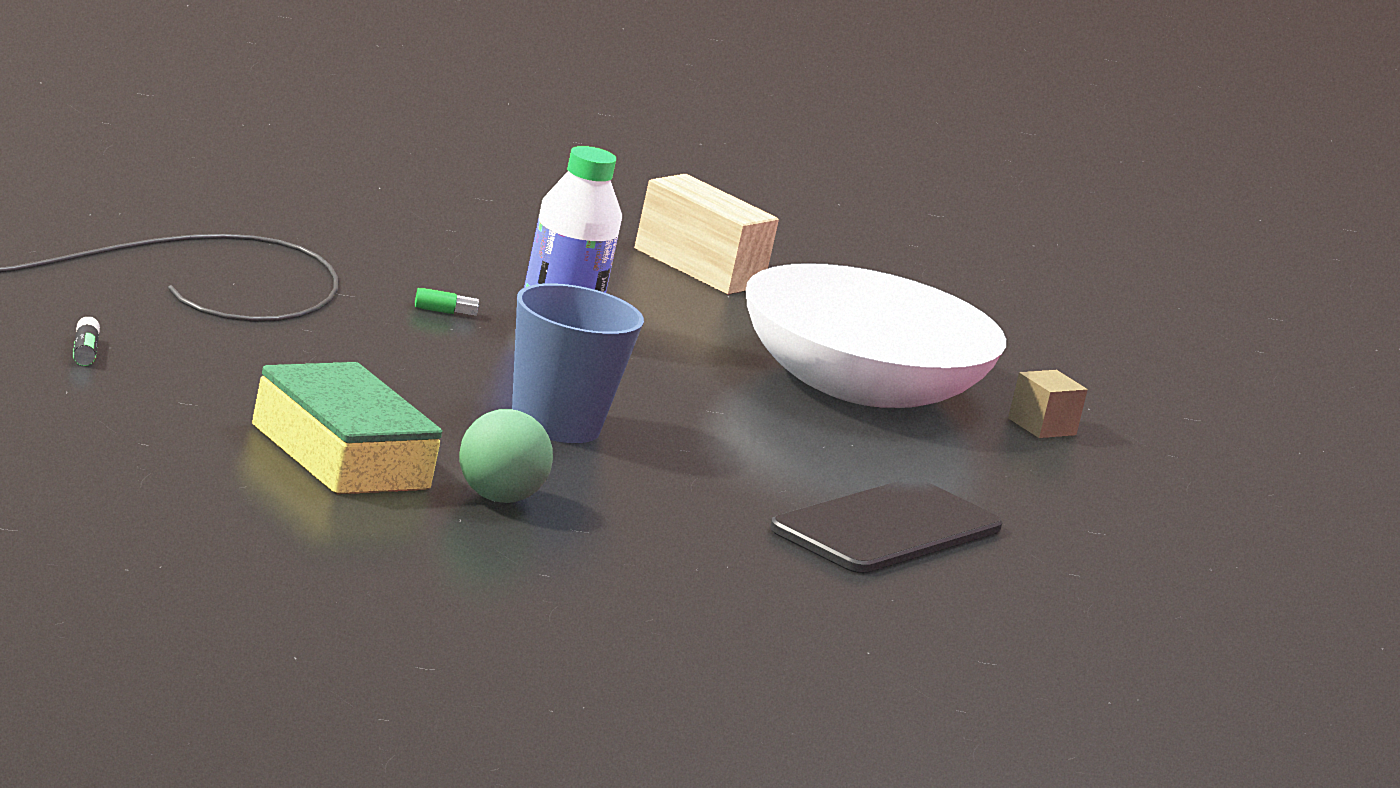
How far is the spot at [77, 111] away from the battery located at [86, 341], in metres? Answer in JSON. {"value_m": 0.48}
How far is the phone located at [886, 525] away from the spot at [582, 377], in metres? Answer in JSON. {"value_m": 0.21}
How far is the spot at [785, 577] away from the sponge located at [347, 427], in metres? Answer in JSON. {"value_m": 0.28}
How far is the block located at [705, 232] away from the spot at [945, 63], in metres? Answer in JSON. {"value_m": 0.67}
